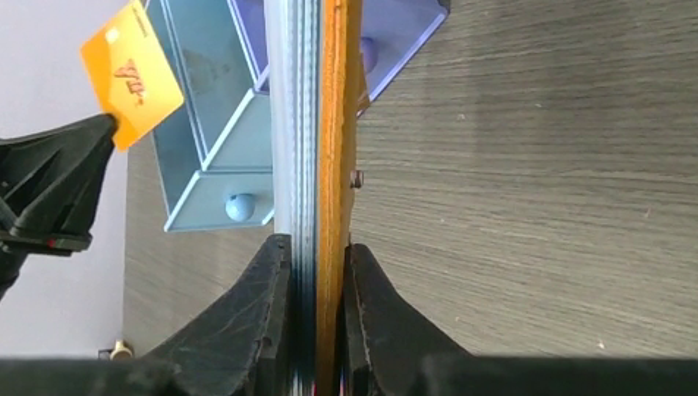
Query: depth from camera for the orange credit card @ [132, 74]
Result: 37.3 cm
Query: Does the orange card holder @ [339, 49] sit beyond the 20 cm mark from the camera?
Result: no
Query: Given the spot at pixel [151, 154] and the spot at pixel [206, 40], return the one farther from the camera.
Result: the spot at pixel [151, 154]
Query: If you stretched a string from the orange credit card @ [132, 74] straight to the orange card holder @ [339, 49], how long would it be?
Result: 30.3 cm
